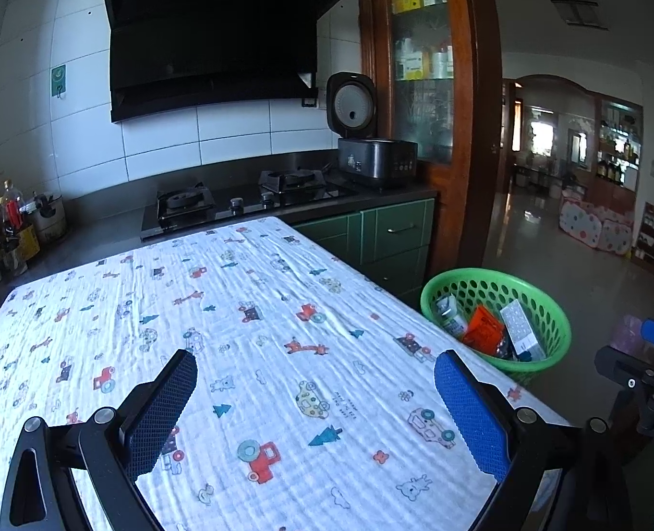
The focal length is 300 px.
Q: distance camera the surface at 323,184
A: In camera coordinates, the surface at 323,184 has a depth of 111.7 cm.
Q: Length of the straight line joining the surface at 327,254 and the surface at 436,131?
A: The distance from the surface at 327,254 to the surface at 436,131 is 96.5 cm.
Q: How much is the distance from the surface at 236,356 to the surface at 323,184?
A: The distance from the surface at 236,356 to the surface at 323,184 is 90.7 cm.
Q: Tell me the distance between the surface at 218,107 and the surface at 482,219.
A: The distance from the surface at 218,107 to the surface at 482,219 is 126.4 cm.
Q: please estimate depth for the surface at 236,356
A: The surface at 236,356 is at a depth of 31.8 cm.
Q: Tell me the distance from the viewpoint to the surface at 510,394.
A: The surface at 510,394 has a depth from the camera of 24.8 cm.
